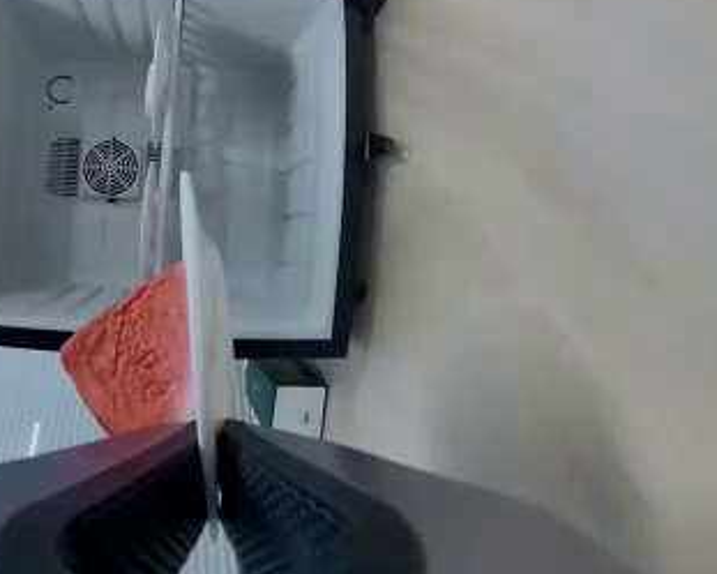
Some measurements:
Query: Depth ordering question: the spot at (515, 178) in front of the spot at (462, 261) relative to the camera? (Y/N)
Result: Y
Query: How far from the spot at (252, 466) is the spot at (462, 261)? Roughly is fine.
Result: about 24 cm
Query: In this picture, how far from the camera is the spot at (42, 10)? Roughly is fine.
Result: about 22 cm
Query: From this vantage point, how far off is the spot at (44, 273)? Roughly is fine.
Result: about 36 cm
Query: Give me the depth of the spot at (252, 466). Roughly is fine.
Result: about 9 cm
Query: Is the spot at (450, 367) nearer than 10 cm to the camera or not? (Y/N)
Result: N
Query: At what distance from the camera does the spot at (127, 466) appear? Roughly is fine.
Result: about 6 cm
